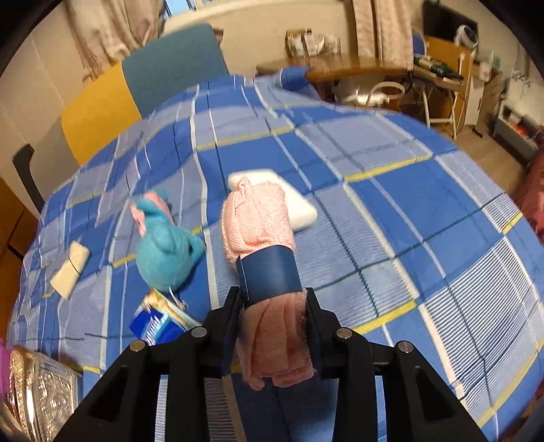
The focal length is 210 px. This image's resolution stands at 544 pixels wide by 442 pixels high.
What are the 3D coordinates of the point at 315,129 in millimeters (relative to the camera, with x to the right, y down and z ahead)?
(75, -183, 312)

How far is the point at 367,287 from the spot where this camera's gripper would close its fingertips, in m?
0.086

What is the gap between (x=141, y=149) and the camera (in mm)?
389

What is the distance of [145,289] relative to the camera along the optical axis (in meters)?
0.211

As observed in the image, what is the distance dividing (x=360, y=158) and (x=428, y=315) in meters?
0.212

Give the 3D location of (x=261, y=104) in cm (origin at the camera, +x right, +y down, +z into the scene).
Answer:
(-2.2, -32.2, 43.1)

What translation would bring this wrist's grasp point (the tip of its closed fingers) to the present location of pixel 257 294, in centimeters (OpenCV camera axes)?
(-0.8, -0.8, -2.9)

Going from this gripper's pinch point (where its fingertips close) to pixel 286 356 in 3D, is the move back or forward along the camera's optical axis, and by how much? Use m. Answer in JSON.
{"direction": "back", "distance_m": 0.042}

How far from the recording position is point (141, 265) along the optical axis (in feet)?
0.546

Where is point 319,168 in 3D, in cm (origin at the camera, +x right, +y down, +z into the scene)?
(6.2, -8.9, 25.3)

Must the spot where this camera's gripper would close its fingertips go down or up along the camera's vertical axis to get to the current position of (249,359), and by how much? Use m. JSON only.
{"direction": "down", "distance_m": 0.022}

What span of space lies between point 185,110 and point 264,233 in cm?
46.1

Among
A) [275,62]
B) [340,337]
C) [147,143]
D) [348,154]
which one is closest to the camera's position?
[340,337]

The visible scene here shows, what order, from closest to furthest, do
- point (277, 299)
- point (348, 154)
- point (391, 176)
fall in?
point (277, 299) < point (391, 176) < point (348, 154)

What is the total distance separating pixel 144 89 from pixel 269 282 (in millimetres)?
868

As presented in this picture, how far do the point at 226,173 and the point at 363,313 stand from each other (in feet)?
0.776

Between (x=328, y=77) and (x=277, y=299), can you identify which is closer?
(x=277, y=299)

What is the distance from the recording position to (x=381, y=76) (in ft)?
1.828

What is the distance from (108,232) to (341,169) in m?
0.395

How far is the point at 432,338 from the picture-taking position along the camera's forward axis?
0.388ft

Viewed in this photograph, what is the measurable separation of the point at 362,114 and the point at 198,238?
365 millimetres

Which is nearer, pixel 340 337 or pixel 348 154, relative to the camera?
pixel 340 337

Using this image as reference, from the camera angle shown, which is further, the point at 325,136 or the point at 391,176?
the point at 325,136

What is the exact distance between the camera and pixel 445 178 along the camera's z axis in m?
0.203

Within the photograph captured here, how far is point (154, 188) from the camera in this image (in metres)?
0.327

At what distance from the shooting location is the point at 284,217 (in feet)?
0.392

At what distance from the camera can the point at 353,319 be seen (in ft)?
0.488
